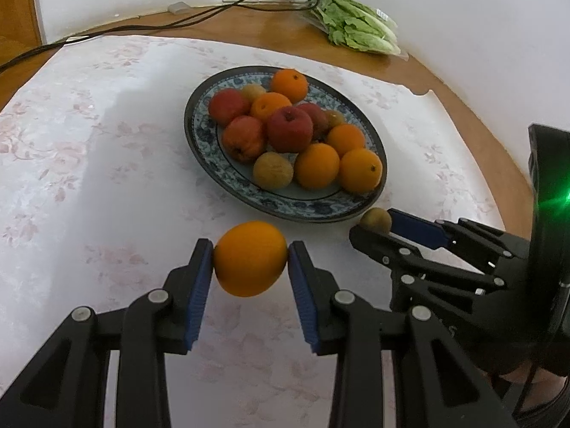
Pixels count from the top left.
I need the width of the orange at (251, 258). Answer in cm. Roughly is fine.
3 cm
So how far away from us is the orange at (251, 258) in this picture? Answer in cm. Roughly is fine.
11 cm
